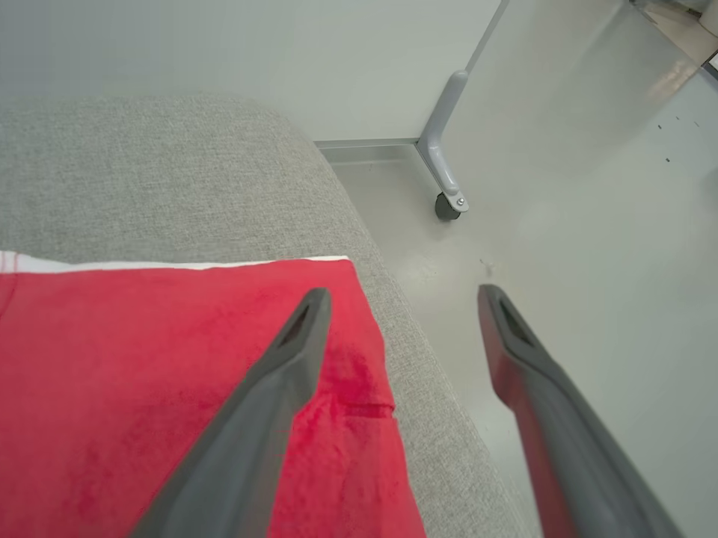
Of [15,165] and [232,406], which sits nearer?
[232,406]

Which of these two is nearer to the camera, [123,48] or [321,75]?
[123,48]

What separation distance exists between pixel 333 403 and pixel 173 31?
52.0 centimetres

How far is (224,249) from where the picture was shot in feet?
0.697

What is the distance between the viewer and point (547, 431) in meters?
0.063

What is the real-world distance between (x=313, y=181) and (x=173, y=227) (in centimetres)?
9.8

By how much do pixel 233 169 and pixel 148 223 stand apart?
68 mm

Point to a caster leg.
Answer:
(439, 163)

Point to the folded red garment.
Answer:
(134,388)

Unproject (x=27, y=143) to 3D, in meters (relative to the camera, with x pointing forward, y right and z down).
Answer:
(0.216, -0.188, -0.071)

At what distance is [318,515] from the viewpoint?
0.453 ft

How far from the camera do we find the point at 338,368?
0.170 metres

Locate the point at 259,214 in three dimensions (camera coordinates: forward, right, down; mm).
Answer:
(234, -61, -34)

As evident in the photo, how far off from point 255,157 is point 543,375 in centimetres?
24.4

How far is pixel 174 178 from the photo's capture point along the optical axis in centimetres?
23.3

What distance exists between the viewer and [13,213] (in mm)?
189

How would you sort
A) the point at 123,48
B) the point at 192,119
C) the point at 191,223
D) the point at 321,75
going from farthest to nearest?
1. the point at 321,75
2. the point at 123,48
3. the point at 192,119
4. the point at 191,223

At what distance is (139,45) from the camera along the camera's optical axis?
468 millimetres

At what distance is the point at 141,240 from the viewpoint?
202 mm
